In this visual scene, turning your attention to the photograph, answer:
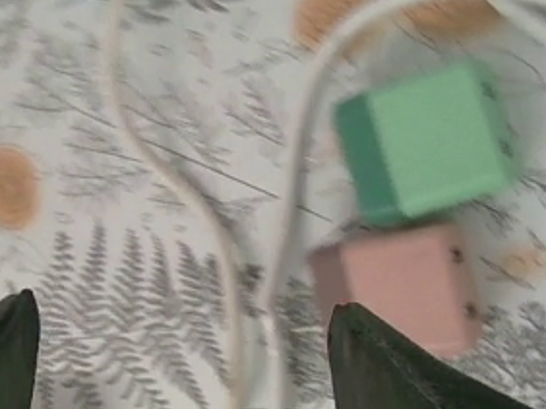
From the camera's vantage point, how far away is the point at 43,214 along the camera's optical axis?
1.114ft

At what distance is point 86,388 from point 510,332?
7.44 inches

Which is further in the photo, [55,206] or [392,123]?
[55,206]

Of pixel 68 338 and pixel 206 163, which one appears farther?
pixel 68 338

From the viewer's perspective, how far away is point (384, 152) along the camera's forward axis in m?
0.24

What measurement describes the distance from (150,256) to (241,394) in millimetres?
68

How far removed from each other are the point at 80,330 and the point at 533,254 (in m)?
0.20

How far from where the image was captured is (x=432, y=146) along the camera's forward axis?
0.23 metres

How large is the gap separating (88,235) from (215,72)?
0.314ft

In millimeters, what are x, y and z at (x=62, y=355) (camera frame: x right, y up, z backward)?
(-98, -71, -346)

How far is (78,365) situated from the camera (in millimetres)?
342

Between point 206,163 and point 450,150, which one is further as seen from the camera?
point 206,163

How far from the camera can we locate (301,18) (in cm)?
27.2

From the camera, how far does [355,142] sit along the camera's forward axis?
240mm

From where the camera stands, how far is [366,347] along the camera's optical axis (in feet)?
0.39

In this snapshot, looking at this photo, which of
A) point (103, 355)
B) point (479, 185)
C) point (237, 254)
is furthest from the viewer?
point (103, 355)

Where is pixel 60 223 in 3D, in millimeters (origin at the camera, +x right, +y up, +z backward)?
(-96, -9, -336)

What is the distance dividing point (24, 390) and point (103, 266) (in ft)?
0.65

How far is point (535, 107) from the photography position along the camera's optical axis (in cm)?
24.2

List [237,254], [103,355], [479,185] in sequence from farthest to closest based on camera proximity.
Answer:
[103,355], [237,254], [479,185]

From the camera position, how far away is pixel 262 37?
0.28 metres

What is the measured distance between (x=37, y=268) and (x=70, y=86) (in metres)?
0.09

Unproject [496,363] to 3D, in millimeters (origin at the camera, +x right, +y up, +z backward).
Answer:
(72, -52, -257)
